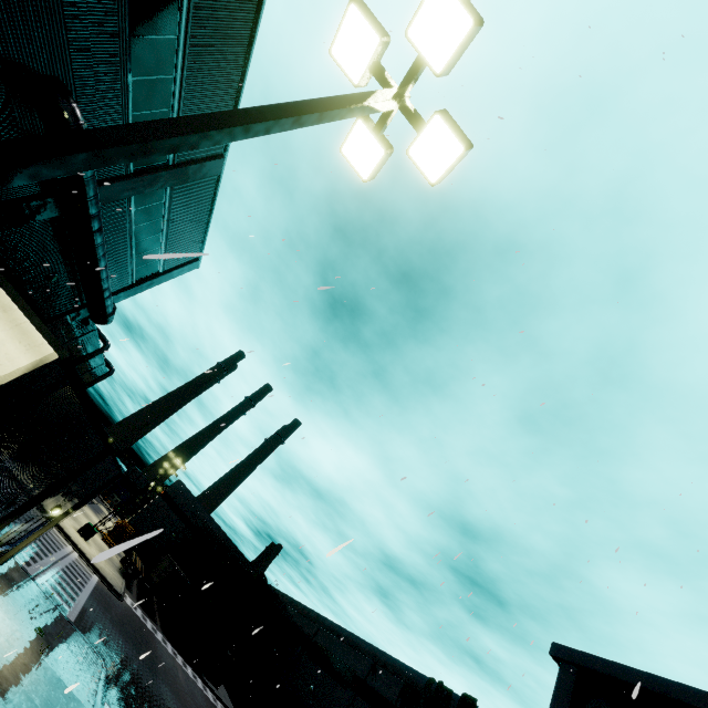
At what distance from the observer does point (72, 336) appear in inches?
2072

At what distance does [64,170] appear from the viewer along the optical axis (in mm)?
2408

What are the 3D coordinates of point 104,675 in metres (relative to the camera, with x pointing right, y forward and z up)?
(-10.53, 14.94, -13.56)

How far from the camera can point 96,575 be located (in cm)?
2798

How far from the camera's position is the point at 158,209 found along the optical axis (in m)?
16.0

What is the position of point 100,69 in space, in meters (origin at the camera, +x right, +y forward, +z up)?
(-6.84, 9.53, 7.67)

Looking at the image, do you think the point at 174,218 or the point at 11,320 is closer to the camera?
the point at 11,320

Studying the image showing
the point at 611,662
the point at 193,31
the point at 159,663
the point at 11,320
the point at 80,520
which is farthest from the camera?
the point at 80,520

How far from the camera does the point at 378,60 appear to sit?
490cm

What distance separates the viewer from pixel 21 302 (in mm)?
3416

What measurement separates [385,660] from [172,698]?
629 inches

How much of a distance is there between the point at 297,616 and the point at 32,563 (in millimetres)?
34511

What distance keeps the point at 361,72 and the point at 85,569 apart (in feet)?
118

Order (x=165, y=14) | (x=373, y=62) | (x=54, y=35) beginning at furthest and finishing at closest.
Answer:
1. (x=165, y=14)
2. (x=54, y=35)
3. (x=373, y=62)

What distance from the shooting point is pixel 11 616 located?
1209cm

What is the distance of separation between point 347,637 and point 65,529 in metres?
26.9

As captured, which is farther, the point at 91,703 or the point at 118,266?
the point at 118,266

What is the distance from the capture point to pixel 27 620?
12.8m

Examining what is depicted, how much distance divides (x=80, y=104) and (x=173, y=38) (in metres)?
3.27

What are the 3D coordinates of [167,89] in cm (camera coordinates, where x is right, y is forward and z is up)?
(-603, 1145, 857)

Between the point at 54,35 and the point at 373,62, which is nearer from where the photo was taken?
the point at 373,62

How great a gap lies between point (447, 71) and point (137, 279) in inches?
793

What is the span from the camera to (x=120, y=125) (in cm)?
259
